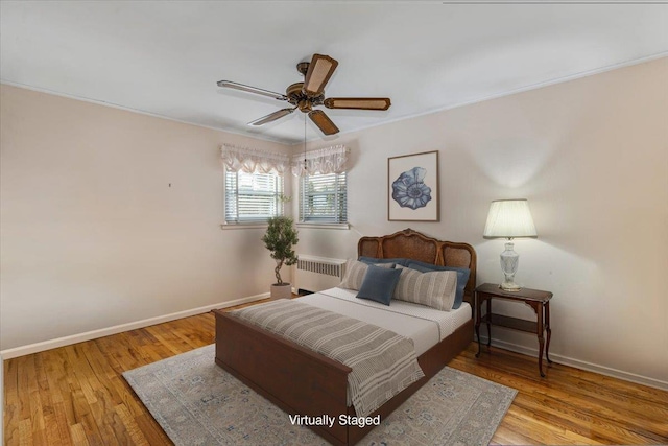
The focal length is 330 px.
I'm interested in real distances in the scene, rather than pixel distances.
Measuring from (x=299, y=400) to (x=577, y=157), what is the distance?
10.1ft

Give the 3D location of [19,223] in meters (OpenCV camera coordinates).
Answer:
(-3.02, 0.00, 3.15)

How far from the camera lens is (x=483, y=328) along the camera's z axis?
3.49 m

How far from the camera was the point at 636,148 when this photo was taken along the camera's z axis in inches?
106

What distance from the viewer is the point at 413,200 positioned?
3986 millimetres

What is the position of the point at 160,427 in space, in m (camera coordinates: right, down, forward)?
(-1.16, 1.36, 2.19)

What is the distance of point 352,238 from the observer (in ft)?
15.3

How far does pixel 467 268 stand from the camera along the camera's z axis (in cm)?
343

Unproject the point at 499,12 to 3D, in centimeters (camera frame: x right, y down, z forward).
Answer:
(106, -136, 212)

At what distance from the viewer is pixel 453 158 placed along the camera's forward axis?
3.68 m

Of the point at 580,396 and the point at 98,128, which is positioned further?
the point at 98,128

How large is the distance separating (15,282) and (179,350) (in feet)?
5.44

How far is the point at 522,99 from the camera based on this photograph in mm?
3199

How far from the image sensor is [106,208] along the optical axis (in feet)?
12.0

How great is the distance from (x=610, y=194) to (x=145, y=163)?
4.78 m

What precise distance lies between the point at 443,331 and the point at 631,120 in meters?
2.33

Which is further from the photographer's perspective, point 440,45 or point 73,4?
point 440,45

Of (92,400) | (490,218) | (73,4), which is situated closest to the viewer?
(73,4)

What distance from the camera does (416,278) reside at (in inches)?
131

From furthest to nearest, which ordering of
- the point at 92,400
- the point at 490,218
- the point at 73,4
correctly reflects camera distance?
1. the point at 490,218
2. the point at 92,400
3. the point at 73,4

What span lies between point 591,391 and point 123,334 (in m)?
4.55

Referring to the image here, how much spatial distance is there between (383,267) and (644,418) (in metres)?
2.23
